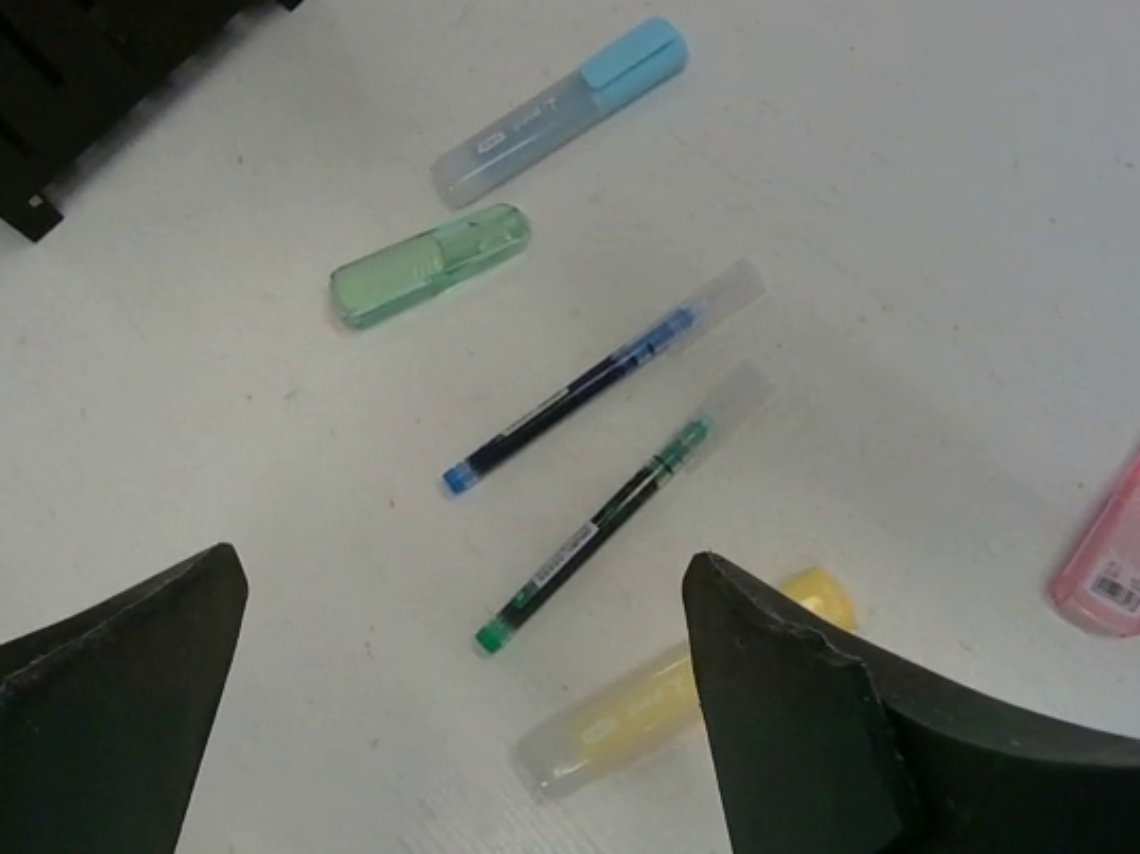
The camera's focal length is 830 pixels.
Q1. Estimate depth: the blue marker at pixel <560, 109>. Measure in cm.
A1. Somewhere near 34.4 centimeters.

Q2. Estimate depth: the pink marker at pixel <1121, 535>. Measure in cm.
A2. Somewhere near 25.7 centimeters.

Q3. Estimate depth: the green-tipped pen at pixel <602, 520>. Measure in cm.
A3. Somewhere near 29.9 centimeters.

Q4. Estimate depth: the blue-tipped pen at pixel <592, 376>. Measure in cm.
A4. Somewhere near 31.4 centimeters.

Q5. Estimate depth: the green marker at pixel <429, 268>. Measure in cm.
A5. Somewhere near 33.7 centimeters.

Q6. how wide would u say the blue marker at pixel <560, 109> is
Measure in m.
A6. Just about 0.023 meters.

